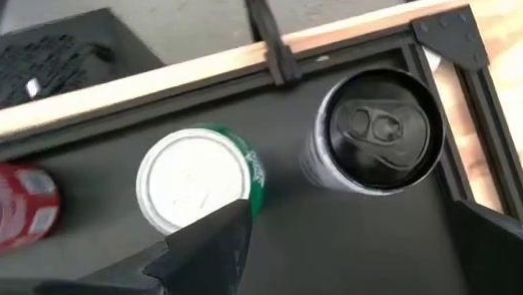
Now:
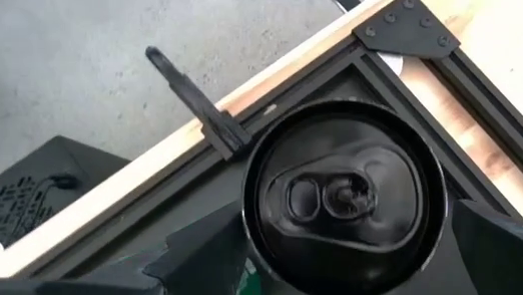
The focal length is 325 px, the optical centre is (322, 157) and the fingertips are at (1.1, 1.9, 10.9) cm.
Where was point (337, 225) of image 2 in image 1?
[373, 145]
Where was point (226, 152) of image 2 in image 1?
[279, 79]
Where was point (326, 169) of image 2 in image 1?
[379, 109]
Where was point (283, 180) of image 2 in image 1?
[351, 105]
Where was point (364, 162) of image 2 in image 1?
[402, 114]
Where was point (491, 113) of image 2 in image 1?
[489, 128]
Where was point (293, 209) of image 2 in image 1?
[352, 125]
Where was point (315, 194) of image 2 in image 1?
[367, 122]
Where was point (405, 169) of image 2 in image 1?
[423, 128]
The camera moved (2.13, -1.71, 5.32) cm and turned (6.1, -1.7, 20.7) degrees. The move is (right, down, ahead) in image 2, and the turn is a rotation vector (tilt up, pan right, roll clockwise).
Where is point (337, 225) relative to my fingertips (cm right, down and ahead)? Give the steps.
Same point in image 1: (373, 145)
Lens distortion: small
Without the rotation = (373, 145) rotated by (-6.1, 1.7, -20.7) degrees = (381, 160)
Shift in y = 160 - 225 = -65 px
Pixels from centre = 160 - 157 = 3 px
Depth = (focal length * move down - pixels from centre * move ahead) / shift = (325 * (-1.71) - 3 * 5.32) / (-65) = (-555.75 - 15.96) / (-65) = -571.71 / (-65) = 8.8 cm
Right of the camera = (x - centre x) * depth / focal length = (337 - 322) * 8.8 / 325 = 0.4 cm
Down from the camera = (y - centre y) * depth / focal length = (225 - 157) * 8.8 / 325 = 1.8 cm
From the fingertips = (right, down, depth) - fingertips = (0.4, 1.8, 8.8) - (1.1, 1.9, 10.9) = (-0.7, -0.1, -2.1) cm
Between the fingers? yes
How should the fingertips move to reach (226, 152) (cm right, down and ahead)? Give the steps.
Same point in image 1: (279, 79)
Lens distortion: small
Without the rotation = (279, 79) rotated by (-6.1, 1.7, -20.7) degrees = (271, 132)
Shift in x = 271 - 226 = 45 px
Pixels from centre = 271 - 322 = -51 px
Depth = (focal length * move right - pixels from centre * move ahead) / shift = (325 * 2.13 - (-51) * 5.32) / 45 = (692.25 - (-271.32)) / 45 = 963.57 / 45 = 21.4 cm
Right of the camera = (x - centre x) * depth / focal length = (226 - 322) * 21.4 / 325 = -6.3 cm
Down from the camera = (y - centre y) * depth / focal length = (152 - 157) * 21.4 / 325 = -0.3 cm
From the fingertips = (right, down, depth) - fingertips = (-6.3, -0.3, 21.4) - (1.1, 1.9, 10.9) = (-7.4, -2.2, 10.5) cm
Between the fingers? no
